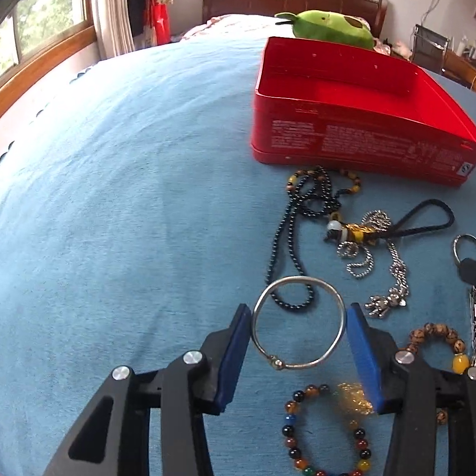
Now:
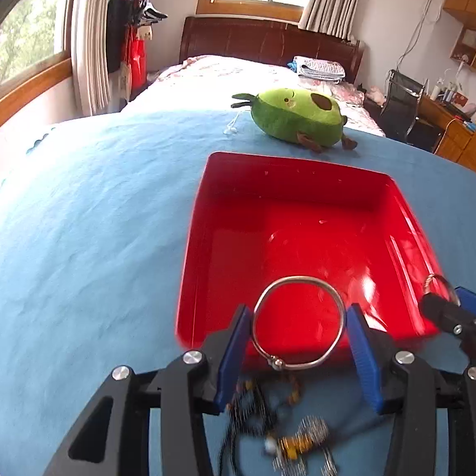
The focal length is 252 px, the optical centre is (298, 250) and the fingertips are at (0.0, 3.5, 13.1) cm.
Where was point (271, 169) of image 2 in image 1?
[319, 51]
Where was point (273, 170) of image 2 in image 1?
[321, 52]
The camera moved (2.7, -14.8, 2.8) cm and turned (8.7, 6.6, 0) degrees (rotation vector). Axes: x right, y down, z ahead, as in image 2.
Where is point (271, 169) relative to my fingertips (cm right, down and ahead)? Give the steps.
Match in image 1: (319, 51)
Lens distortion: too large to triangulate
Depth by eye ≈ 30.3 cm
Right of the camera ≈ -3.5 cm
Down from the camera ≈ -10.2 cm
From the fingertips = (right, down, depth) − fingertips = (-3.5, -10.2, 30.3) − (0.0, 3.5, 13.1) = (-3.5, -13.7, 17.2) cm
Between the fingers? no
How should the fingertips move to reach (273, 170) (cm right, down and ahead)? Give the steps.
Match in image 1: (321, 52)
Lens distortion: too large to triangulate
Depth by eye ≈ 30.5 cm
Right of the camera ≈ -3.2 cm
Down from the camera ≈ -10.1 cm
From the fingertips = (right, down, depth) − fingertips = (-3.2, -10.1, 30.5) − (0.0, 3.5, 13.1) = (-3.2, -13.6, 17.4) cm
Between the fingers? no
